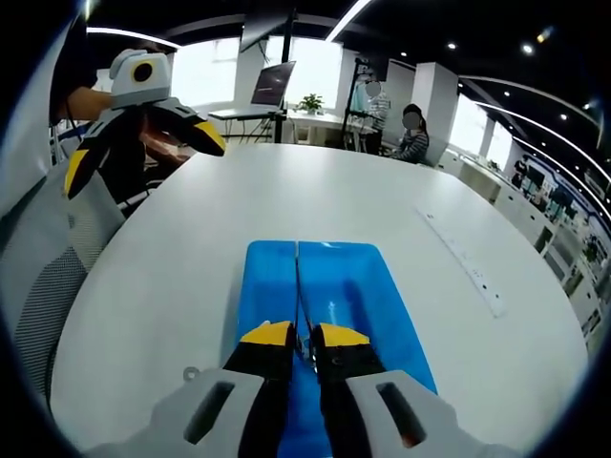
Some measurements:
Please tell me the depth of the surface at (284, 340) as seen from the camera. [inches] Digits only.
3.4
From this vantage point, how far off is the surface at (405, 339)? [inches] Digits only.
4.8
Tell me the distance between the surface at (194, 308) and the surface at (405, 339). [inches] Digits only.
7.3
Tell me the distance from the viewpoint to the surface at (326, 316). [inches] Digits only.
7.0
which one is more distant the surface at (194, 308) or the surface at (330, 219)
surface at (330, 219)
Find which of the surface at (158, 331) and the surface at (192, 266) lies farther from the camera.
surface at (192, 266)
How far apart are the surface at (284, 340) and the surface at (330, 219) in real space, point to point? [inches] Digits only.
9.8
